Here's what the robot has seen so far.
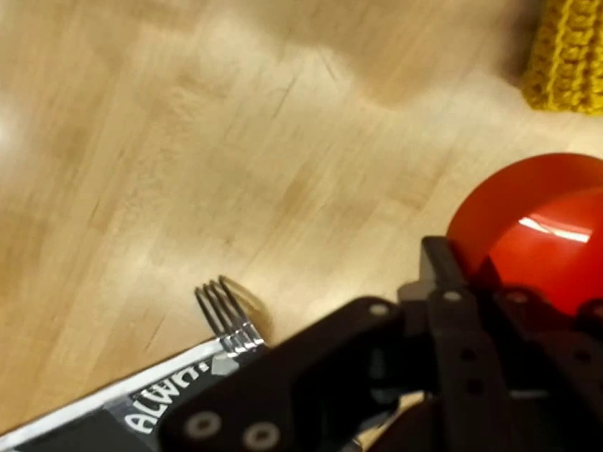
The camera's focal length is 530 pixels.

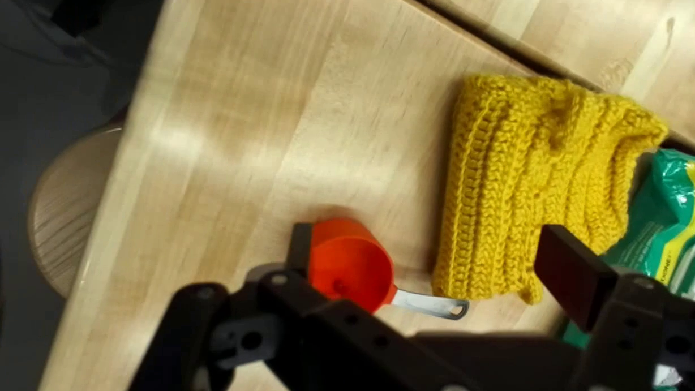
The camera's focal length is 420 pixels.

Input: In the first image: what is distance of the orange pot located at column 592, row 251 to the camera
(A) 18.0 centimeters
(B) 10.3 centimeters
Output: A
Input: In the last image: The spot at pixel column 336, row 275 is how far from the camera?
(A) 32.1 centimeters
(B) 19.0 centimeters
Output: A
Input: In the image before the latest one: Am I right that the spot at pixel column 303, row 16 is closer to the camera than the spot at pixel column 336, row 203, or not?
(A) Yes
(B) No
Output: A
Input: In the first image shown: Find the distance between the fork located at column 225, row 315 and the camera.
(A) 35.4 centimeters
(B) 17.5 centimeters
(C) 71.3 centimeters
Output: A
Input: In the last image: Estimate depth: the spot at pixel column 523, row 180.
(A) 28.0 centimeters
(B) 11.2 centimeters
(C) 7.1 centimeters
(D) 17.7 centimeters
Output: A
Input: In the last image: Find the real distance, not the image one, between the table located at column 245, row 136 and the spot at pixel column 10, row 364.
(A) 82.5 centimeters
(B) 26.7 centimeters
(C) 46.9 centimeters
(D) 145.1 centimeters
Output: D
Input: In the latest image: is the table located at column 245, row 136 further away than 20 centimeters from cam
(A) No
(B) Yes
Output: B
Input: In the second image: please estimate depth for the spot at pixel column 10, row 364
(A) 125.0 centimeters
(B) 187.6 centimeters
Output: A
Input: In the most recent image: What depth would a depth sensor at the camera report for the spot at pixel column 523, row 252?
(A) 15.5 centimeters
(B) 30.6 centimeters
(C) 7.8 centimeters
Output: B
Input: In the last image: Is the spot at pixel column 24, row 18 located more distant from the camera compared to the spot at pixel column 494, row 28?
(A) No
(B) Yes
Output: B
